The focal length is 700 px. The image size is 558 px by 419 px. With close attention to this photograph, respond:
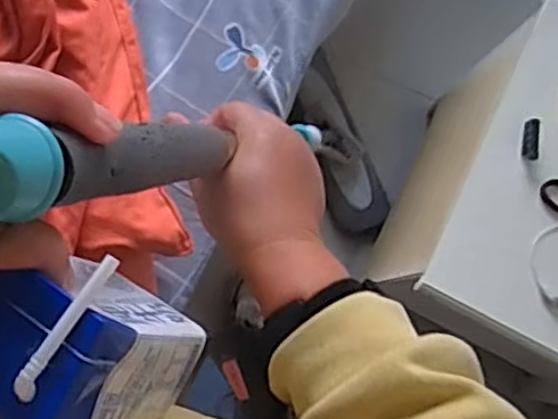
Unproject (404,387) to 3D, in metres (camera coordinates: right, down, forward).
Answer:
(0.059, 0.086, 0.365)

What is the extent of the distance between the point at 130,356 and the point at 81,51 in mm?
594

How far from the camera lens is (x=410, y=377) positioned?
0.366m

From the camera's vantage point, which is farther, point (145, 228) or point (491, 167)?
point (491, 167)

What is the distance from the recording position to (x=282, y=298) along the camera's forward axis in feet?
1.355

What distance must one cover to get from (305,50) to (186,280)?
36.0cm

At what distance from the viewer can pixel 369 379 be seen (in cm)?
36.8

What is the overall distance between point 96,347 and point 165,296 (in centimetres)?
69.8

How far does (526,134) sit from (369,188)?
1.526 ft

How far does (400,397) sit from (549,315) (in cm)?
64.7

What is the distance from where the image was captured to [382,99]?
1.992 metres

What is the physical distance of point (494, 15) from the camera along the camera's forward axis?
1881 millimetres

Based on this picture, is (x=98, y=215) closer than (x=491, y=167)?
Yes

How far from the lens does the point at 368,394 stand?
0.367 metres

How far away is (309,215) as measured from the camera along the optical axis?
46.4 centimetres

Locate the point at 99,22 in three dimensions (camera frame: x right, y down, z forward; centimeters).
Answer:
(-21.1, -22.0, 78.3)

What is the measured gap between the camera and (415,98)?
196.6cm

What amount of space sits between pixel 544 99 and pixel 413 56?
1013 mm

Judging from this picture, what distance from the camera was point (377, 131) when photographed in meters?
2.003

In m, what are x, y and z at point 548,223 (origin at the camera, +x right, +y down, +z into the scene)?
(0.344, 0.014, 0.973)

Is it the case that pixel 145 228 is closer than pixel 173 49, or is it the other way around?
pixel 145 228
